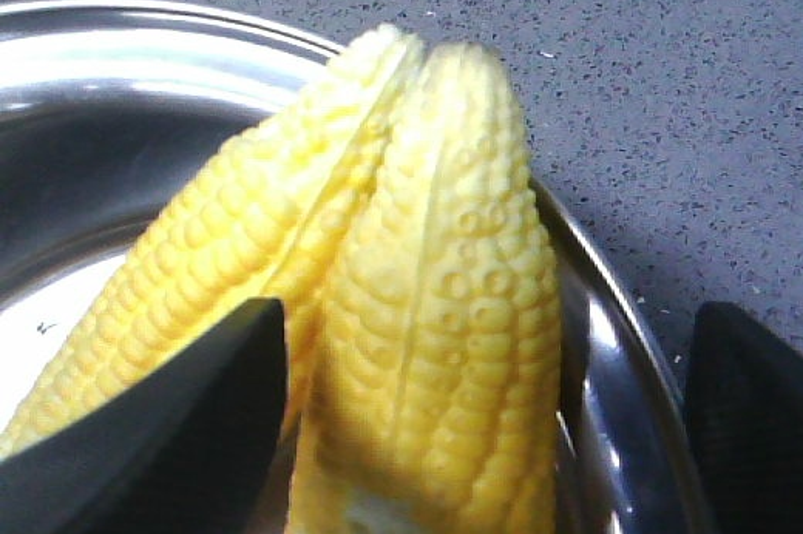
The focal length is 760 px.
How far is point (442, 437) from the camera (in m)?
0.117
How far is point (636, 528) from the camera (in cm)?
13.3
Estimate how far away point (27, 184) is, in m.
0.188
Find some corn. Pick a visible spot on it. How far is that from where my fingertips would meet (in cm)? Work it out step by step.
Where the fingertips would meet: pixel (494, 358), depth ≈ 12.0 cm
Corn: pixel (426, 435), depth ≈ 11.7 cm
Forward = object depth - fingertip depth = 11.7 - 12.0 = -0.3 cm
Right of the fingertips ≈ -1.0 cm
Down from the fingertips ≈ 1.1 cm
Straight-line distance = √(forward² + right² + down²) = √((-0.3)² + (-1.0)² + 1.1²) = 1.5 cm
